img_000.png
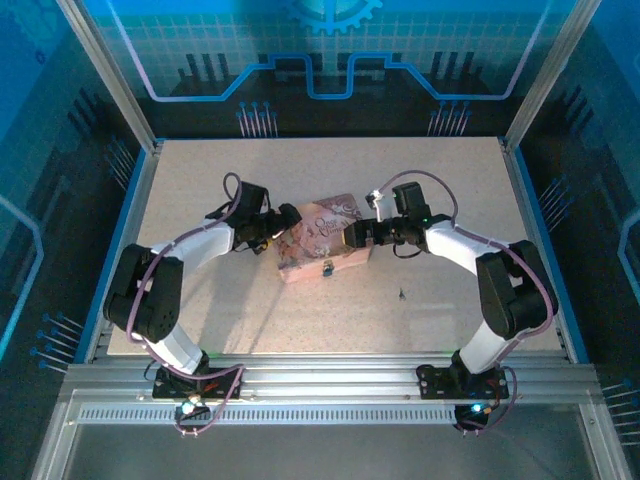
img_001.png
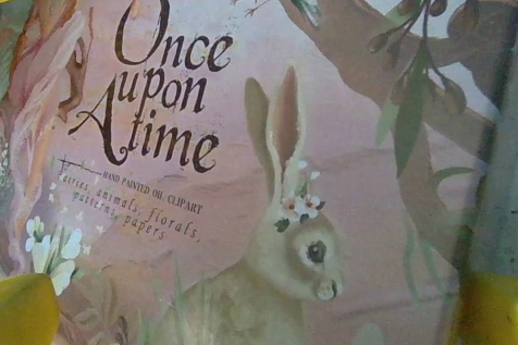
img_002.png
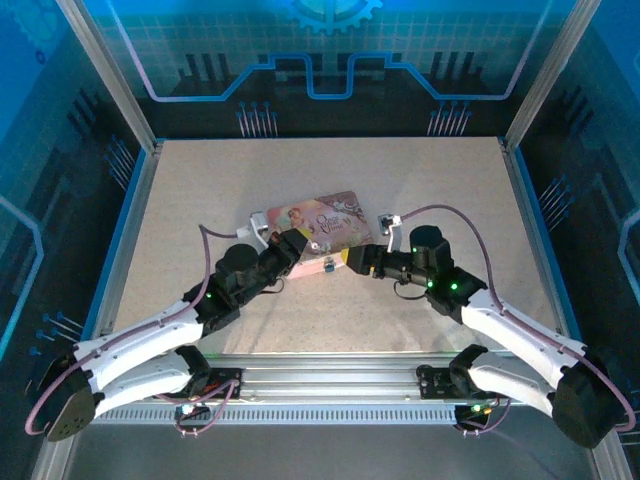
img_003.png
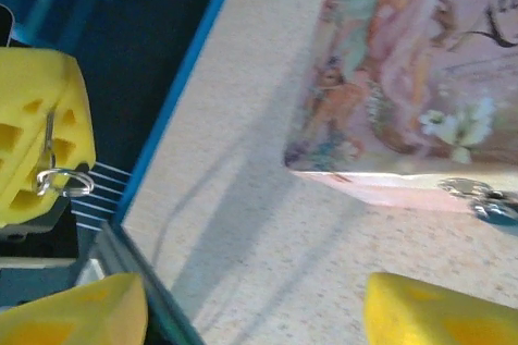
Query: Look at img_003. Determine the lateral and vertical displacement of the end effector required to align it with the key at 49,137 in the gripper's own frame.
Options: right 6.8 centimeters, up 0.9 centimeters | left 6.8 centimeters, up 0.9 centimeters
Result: left 6.8 centimeters, up 0.9 centimeters
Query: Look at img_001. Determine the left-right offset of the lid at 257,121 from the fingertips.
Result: Right 0.1 centimeters
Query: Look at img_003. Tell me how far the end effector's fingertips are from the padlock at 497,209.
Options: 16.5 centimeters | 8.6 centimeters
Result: 16.5 centimeters
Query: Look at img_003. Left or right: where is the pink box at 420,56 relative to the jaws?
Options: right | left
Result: right
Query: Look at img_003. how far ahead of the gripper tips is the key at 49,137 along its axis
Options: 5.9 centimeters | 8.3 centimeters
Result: 5.9 centimeters
